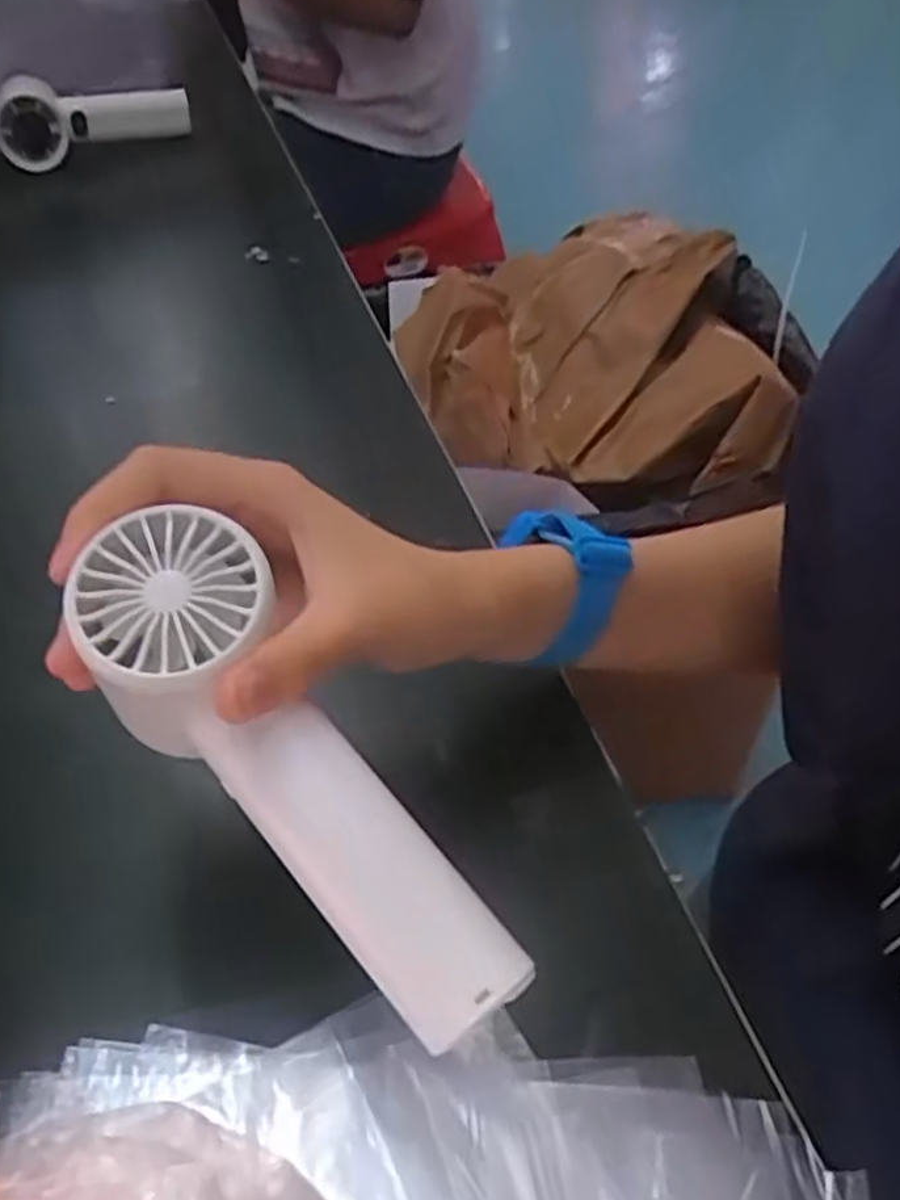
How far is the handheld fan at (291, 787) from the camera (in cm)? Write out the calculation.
Edge pixels: (115, 520), (457, 1042)
Real size ≈ 16.5 cm
Size in the image = √((457 − 115)² + (1042 − 520)²) = 624 px
Focal length ≈ 900 px
Distance from the camera = focal length × real size / size in the image = 900 × 16.5 / 624 = 23.8 cm
